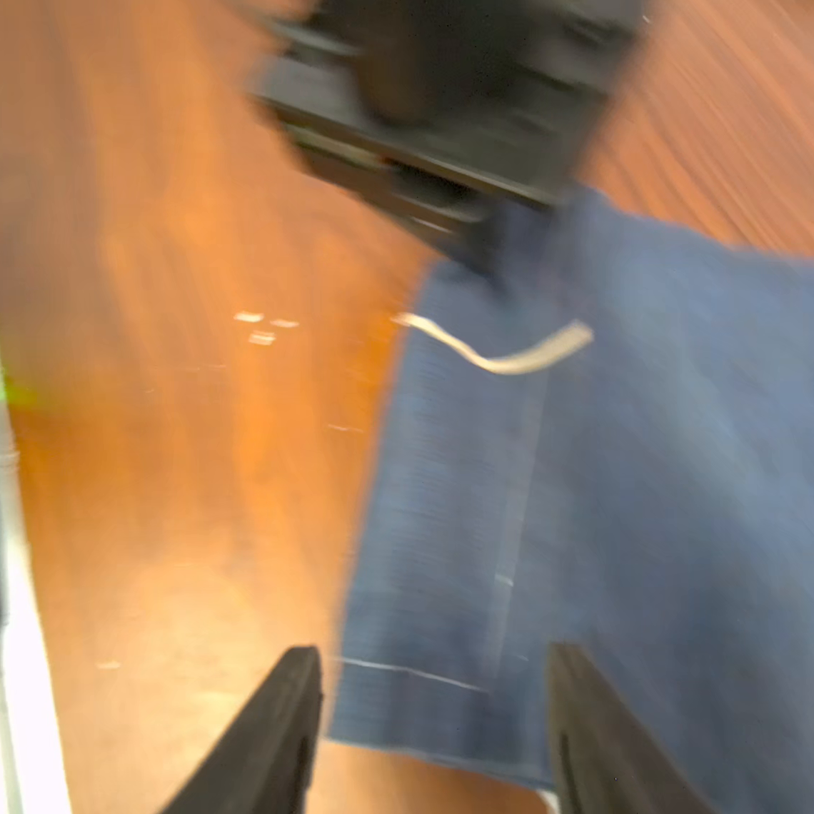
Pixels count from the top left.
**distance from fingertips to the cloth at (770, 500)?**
approx. 6.9 in

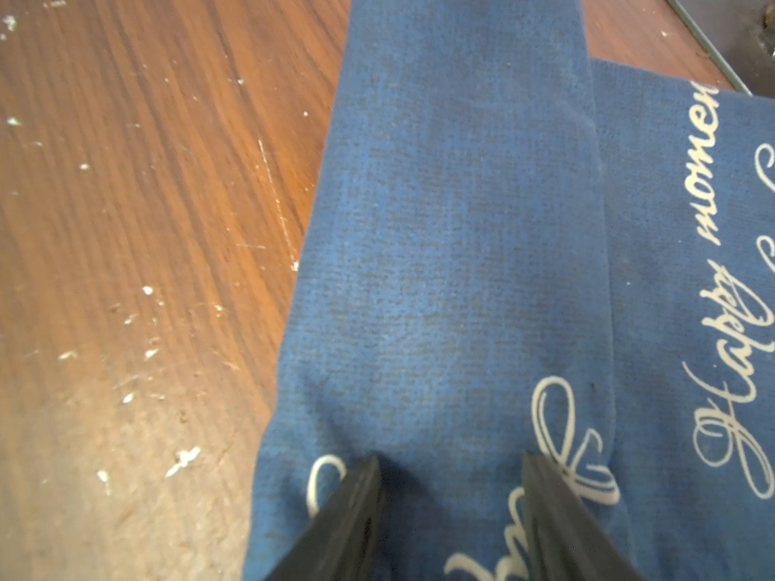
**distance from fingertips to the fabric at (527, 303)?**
approx. 2.2 in

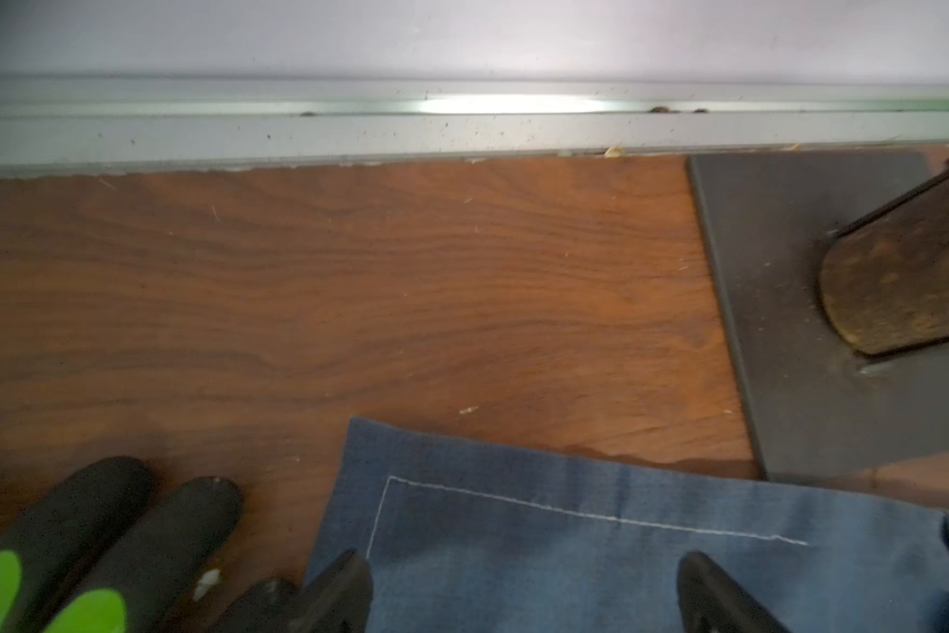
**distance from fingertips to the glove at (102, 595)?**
approx. 4.2 in

